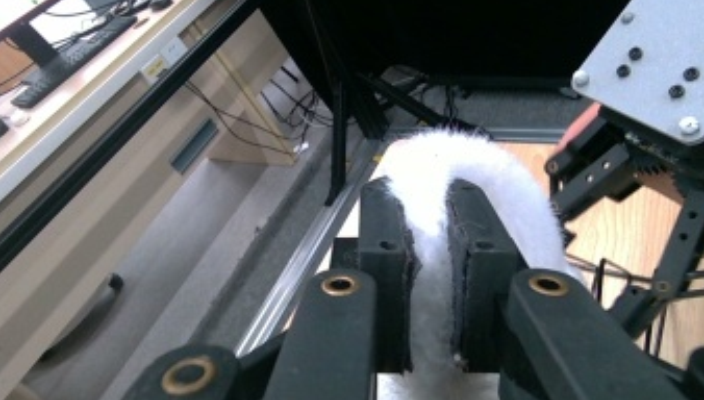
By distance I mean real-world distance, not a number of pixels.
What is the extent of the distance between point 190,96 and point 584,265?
4.318 ft

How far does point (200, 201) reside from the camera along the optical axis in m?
1.937

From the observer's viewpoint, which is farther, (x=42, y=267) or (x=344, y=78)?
(x=344, y=78)

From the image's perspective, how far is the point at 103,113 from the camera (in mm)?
1226

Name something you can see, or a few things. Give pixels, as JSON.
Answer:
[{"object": "white fabric", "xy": [450, 165]}]

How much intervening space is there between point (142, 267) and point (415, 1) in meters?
1.415

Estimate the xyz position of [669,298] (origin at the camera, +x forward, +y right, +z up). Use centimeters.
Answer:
(18.7, 13.6, -4.2)

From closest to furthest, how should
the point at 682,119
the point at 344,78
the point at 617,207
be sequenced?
the point at 682,119
the point at 617,207
the point at 344,78

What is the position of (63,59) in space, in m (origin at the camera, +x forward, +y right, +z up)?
(1.408, -0.886, 0.433)

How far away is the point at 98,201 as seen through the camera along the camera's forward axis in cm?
128.7

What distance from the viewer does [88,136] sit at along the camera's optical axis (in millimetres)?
1208

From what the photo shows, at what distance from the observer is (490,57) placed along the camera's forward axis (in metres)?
1.495

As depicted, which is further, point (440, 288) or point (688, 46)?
point (688, 46)

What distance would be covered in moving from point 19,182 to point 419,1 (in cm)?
121.0

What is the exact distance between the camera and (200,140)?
1.517 metres

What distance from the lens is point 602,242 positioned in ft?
1.576

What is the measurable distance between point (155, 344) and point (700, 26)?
164.7 cm

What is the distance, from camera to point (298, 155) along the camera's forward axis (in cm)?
185.6
